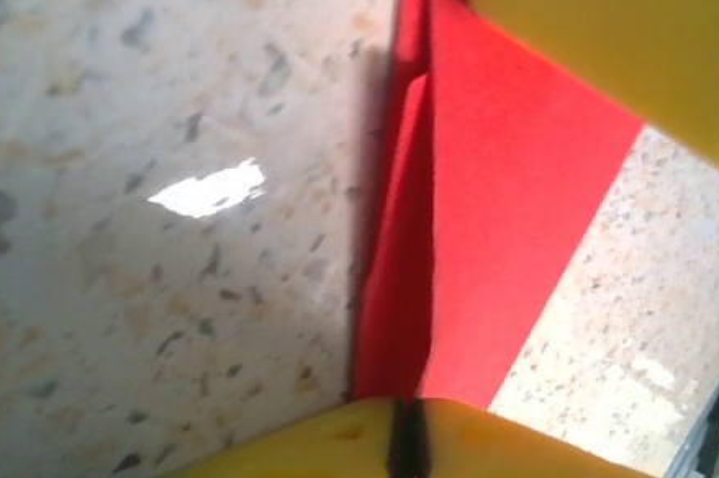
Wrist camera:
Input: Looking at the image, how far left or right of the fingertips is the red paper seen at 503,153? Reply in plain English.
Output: Close to 1.4 centimetres right.
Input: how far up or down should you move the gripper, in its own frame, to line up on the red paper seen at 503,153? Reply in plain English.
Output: Shift 3.4 centimetres up.
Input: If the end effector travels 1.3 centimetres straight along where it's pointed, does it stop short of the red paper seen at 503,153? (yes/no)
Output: Yes.
